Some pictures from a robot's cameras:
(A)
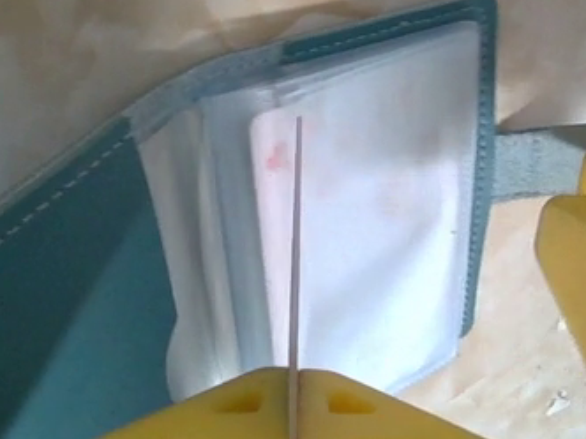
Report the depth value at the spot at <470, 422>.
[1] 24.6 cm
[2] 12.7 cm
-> [1]
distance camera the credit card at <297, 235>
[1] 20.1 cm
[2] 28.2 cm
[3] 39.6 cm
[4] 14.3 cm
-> [4]
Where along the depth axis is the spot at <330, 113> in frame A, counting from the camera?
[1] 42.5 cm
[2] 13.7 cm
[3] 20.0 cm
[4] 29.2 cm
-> [2]
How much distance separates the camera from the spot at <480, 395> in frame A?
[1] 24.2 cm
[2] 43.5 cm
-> [1]
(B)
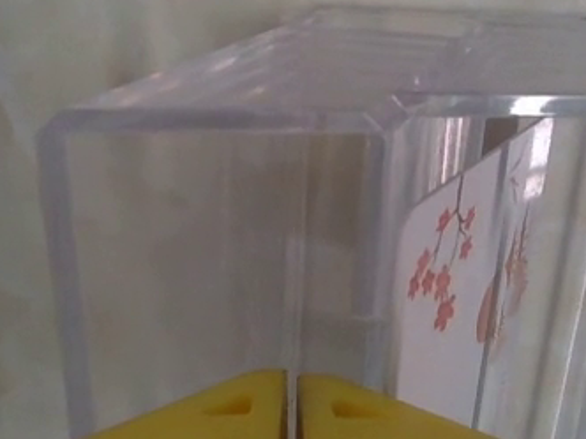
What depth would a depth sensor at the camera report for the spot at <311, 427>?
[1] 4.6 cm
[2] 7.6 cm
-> [2]
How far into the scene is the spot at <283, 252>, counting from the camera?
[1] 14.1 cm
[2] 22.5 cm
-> [1]
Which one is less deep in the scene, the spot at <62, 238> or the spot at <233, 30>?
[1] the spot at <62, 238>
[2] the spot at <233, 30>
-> [2]
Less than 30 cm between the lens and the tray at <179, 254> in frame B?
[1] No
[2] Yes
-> [2]
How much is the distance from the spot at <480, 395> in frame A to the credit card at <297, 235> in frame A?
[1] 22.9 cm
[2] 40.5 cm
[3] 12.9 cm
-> [3]
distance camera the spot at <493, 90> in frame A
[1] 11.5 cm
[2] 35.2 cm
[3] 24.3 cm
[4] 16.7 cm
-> [4]
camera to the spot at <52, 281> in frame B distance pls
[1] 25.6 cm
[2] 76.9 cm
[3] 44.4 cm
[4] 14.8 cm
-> [4]
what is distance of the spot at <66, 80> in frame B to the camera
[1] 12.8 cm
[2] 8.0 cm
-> [1]
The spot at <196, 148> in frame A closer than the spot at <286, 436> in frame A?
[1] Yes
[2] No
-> [2]
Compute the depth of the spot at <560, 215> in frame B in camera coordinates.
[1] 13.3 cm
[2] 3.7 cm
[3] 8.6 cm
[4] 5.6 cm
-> [1]
